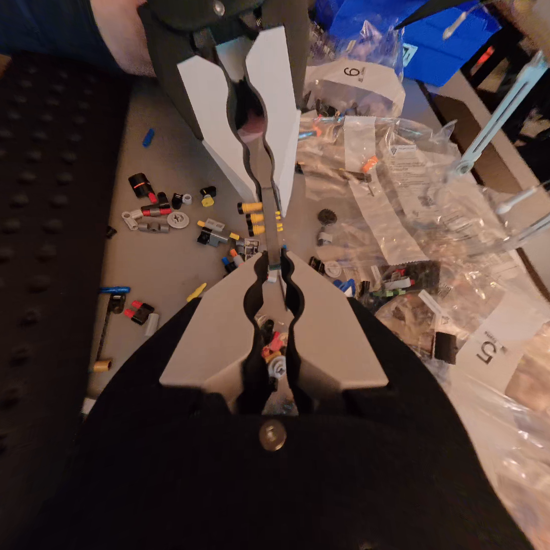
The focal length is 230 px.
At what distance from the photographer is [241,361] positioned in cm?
6.9

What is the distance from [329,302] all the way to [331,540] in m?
0.065

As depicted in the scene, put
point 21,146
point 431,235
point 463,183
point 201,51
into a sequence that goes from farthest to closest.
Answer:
1. point 463,183
2. point 431,235
3. point 21,146
4. point 201,51

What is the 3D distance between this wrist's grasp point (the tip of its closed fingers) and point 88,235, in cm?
14.4

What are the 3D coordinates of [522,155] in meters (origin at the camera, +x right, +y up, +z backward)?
(1.619, 0.784, -1.509)

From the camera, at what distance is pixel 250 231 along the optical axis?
0.522ft

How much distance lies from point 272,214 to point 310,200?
0.135 m

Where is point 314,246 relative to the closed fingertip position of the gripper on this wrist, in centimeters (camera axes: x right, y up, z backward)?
(4.1, 1.5, -9.3)

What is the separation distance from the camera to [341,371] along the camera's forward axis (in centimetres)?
6.7

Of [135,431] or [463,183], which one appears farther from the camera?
[463,183]

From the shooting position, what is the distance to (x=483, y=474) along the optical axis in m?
0.047

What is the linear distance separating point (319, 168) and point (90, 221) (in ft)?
0.778

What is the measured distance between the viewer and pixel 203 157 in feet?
0.840

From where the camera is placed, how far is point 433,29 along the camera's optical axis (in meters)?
0.392

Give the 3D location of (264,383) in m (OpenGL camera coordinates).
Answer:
(-0.008, -0.081, -0.171)

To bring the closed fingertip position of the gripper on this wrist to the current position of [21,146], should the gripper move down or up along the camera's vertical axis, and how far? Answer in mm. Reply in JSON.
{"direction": "up", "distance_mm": 87}

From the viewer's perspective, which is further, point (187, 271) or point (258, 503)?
point (187, 271)

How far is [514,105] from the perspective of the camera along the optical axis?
266mm

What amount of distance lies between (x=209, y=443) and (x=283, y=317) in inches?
6.31

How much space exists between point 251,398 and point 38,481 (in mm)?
117

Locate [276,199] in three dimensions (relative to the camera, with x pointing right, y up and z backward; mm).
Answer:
(1, 51, -158)

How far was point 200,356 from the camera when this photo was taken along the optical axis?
7.0cm

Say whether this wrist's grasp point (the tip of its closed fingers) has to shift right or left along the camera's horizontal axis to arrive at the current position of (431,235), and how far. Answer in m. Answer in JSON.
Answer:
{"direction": "right", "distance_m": 0.169}

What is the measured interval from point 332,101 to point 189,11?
9.34 inches

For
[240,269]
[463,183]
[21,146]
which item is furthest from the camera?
[463,183]

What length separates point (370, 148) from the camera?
29.3 cm

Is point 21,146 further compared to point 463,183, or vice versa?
point 463,183
